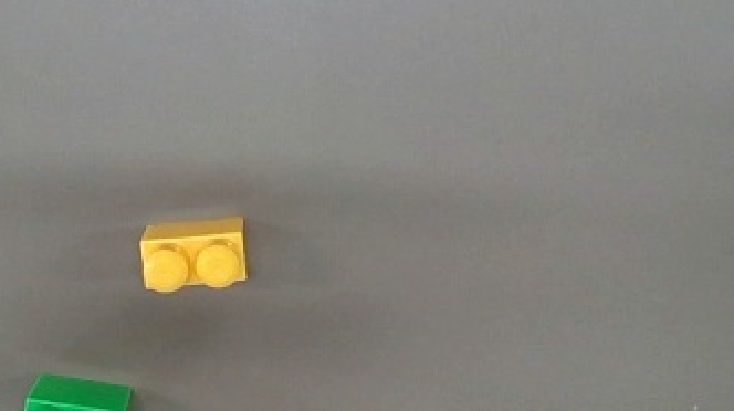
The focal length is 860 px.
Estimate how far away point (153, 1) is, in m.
0.524
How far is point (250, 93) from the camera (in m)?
0.537
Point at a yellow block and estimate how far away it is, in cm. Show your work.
Pixel: (186, 253)
Edge pixels: (143, 260), (244, 251)
Size in the image = sqrt((244 - 143)**2 + (260 - 251)**2) = 101 px
Actual size ~ 6.0 cm
Distance from the camera = focal length * actual size / size in the image = 860 * 6.0 / 101 = 51.1 cm
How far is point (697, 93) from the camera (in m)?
0.544
